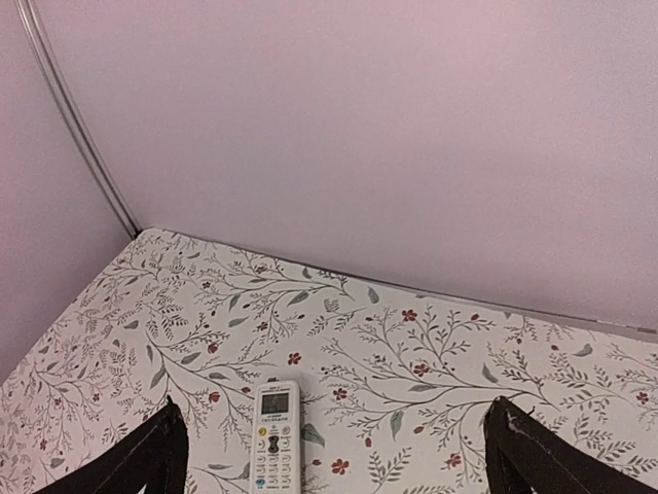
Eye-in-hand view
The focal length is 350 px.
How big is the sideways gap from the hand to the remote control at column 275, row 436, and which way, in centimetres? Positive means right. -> -5.5
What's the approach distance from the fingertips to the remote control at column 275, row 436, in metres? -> 0.134
